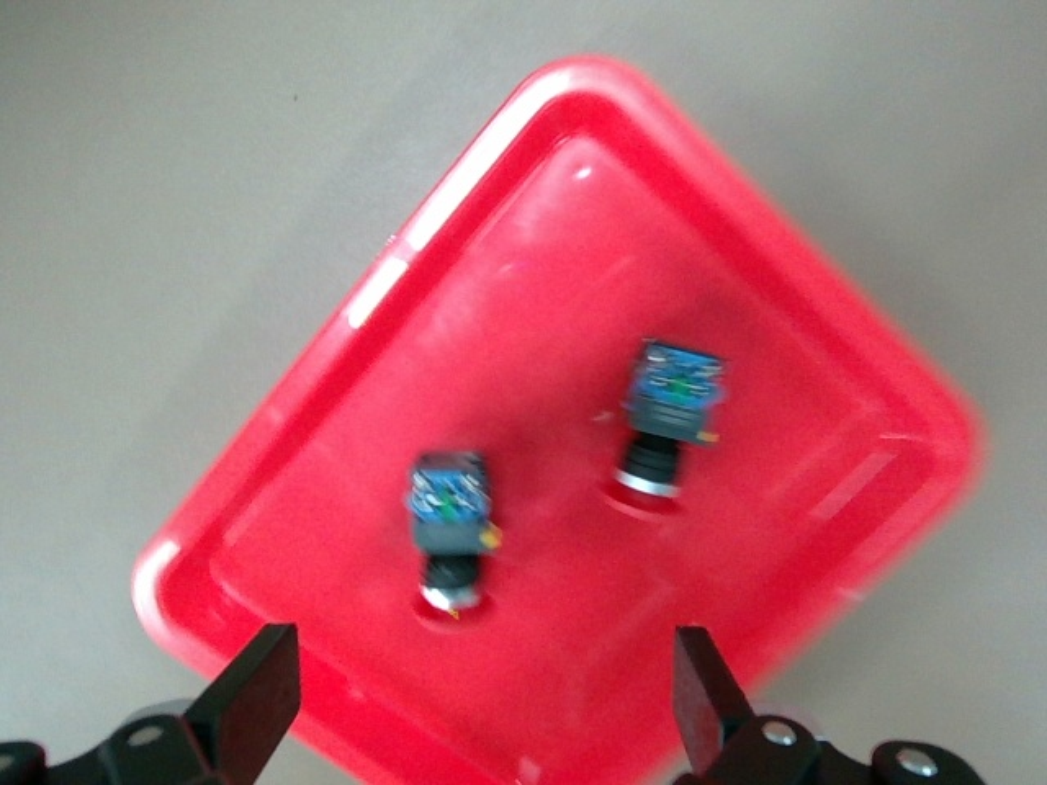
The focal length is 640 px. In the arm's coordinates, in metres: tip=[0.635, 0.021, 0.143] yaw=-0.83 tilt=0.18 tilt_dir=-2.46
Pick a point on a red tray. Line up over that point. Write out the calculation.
Red tray: pixel (591, 229)
Where the gripper would land: (509, 449)
Error right in the image ~ 0.039 m
Error up in the image ~ 0.101 m
Image right, in the arm's axes = (cos(yaw), sin(yaw)) = (cos(-0.83), sin(-0.83)) = (0.675, -0.738)
Image up, in the arm's axes = (-sin(yaw), cos(yaw)) = (0.738, 0.675)
Move = error right * image right + error up * image up = 0.039 * (0.675, -0.738) + 0.101 * (0.738, 0.675) = (0.101, 0.039) m
Target = tip + move = (0.635, 0.021) + (0.101, 0.039) = (0.736, 0.060) m
Length of the move = sqrt(0.101**2 + 0.039**2) = 0.108 m
Lined up to begin with (within 0.02 m)? 0.108 >= 0.02, so no
